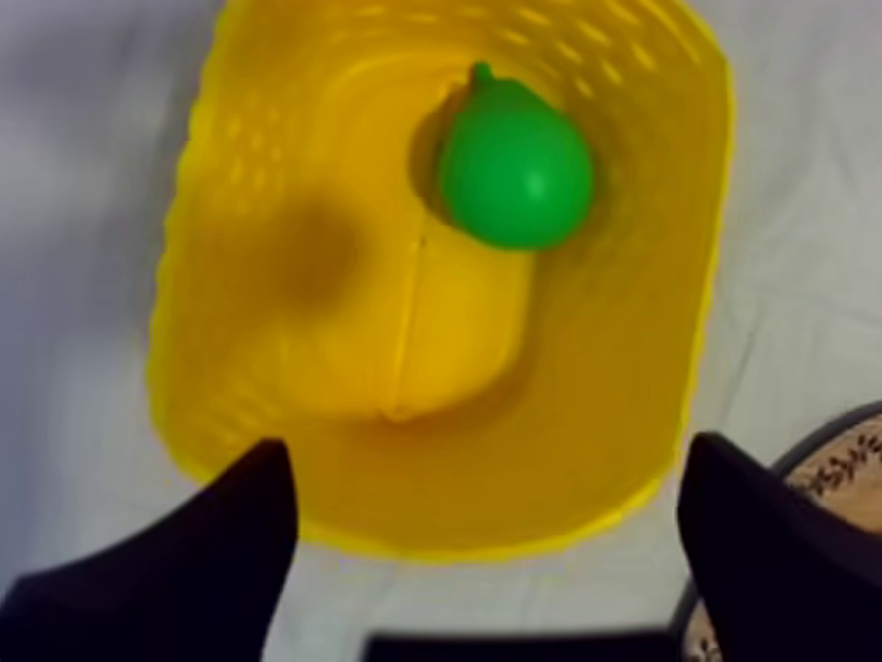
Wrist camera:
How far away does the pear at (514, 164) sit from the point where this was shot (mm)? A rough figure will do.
263
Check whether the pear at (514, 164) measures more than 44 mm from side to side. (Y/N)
Y.
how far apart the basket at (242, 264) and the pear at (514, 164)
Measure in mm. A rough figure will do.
118
